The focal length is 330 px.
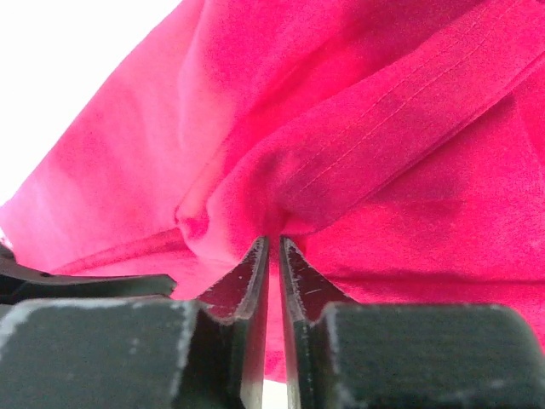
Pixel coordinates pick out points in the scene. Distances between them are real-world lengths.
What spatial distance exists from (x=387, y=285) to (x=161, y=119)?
0.165 metres

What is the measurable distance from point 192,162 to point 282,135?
7.3 centimetres

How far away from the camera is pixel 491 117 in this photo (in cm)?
11.5

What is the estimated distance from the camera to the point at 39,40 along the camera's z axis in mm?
312

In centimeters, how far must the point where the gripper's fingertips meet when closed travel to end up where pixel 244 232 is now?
1.5

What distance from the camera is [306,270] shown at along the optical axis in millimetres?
101

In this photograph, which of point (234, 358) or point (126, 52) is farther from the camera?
point (126, 52)

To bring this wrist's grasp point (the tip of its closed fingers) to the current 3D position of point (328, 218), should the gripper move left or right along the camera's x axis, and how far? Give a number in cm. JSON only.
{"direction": "right", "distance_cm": 2.7}

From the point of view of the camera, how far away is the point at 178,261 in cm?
25.2

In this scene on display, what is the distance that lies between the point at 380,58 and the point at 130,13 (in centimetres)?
19.2

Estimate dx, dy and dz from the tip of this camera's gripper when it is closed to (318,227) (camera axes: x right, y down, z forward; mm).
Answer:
(23, -5, 7)

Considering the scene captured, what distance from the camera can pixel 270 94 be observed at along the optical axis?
0.481 ft

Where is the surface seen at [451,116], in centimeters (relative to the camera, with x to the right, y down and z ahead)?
(6.5, -3.1, 11.8)

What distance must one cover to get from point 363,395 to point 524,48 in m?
0.124

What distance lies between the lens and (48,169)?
344 mm

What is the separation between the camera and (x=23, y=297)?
0.658ft

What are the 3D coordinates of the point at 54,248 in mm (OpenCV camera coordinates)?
(-271, 58, 408)

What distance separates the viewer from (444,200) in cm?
13.2

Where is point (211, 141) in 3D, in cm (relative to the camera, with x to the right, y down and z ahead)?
(-3.2, -3.2, 17.6)

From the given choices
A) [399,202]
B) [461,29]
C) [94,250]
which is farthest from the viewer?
[94,250]

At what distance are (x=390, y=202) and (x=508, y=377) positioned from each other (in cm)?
11.8

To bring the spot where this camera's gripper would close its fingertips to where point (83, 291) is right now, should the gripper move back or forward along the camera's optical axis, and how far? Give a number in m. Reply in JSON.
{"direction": "forward", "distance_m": 0.070}

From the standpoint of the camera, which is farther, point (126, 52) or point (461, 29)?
point (126, 52)

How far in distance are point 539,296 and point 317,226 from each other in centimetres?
9.1

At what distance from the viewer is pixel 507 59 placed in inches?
4.17

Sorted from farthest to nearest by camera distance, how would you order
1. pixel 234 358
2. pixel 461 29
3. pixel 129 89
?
pixel 129 89 → pixel 461 29 → pixel 234 358

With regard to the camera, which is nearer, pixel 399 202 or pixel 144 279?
pixel 399 202
